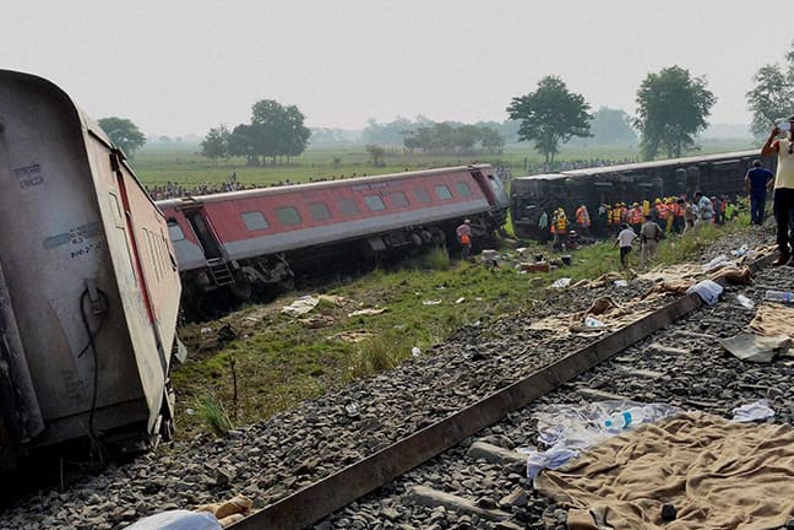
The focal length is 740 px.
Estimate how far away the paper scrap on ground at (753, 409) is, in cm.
465.2
